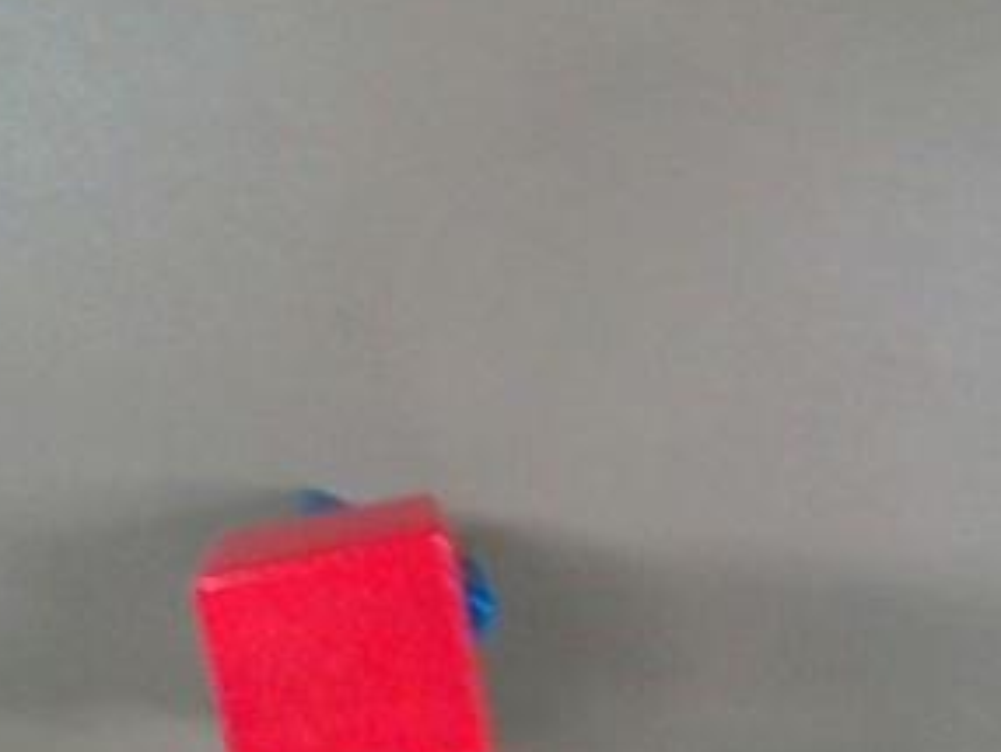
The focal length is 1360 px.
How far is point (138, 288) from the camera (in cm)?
34.4
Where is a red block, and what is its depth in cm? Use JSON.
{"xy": [330, 613], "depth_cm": 25.8}
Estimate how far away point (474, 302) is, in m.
0.36
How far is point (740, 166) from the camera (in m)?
0.37
